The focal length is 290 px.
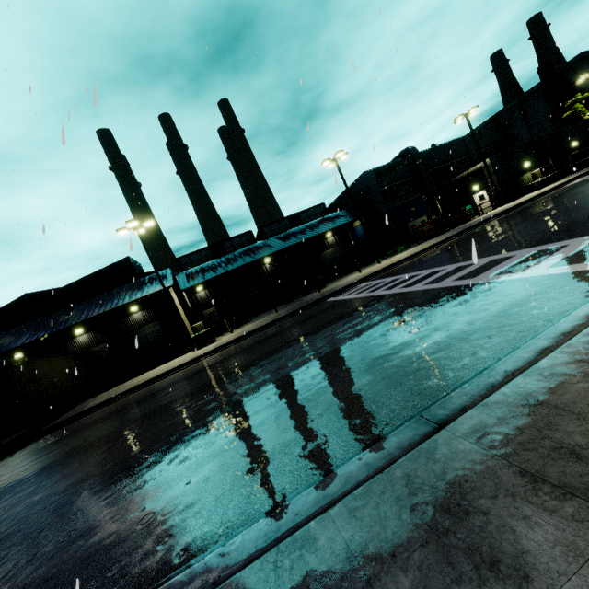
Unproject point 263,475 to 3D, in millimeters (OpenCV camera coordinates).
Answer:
(-385, 2256, 3674)

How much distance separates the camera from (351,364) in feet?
19.8

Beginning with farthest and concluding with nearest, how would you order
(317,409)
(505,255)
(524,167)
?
(524,167) > (505,255) > (317,409)

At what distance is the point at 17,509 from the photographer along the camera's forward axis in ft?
20.6

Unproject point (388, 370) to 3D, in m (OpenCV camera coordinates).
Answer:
(1.61, 1.30, 5.04)

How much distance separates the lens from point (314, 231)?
3578 cm

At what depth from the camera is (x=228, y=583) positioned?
2.13 m

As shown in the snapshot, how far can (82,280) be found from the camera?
1110 inches

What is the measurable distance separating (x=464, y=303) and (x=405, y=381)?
11.1 ft

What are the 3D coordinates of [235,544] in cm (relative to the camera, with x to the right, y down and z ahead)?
(-49, 205, 241)

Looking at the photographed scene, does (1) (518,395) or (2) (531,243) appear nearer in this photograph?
(1) (518,395)

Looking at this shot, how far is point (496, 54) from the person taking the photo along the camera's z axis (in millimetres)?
61156

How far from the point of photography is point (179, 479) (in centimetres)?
447

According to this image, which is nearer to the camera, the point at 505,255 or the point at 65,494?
the point at 65,494

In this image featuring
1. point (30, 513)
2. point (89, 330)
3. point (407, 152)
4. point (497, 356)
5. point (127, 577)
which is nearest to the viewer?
point (127, 577)

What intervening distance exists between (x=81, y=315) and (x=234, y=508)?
85.9 feet

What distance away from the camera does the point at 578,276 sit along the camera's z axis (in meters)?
5.43

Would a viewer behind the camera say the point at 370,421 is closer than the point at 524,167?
Yes

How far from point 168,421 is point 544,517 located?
26.3 ft

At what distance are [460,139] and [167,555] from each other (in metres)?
48.7

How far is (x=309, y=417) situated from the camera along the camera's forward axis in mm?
4625

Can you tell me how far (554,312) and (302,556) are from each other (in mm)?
4871

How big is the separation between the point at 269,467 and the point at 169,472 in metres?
2.15
